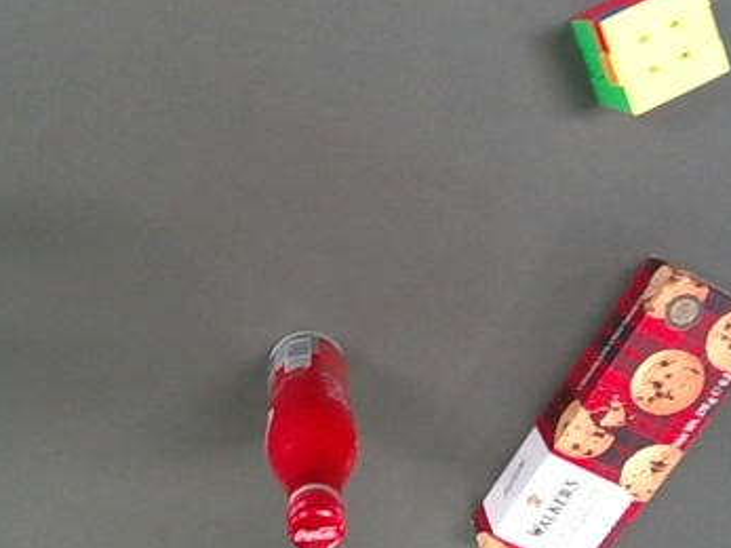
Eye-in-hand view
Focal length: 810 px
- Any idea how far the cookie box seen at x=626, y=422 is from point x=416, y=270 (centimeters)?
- I get 17.5 centimeters.
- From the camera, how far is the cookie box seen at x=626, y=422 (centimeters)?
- About 54.9 centimeters from the camera.
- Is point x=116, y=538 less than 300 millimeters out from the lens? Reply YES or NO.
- NO.
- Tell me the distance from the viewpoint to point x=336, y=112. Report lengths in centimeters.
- I'd say 50.5 centimeters.
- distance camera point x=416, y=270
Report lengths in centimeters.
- Around 54.3 centimeters.
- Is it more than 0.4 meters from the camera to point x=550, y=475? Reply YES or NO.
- YES.
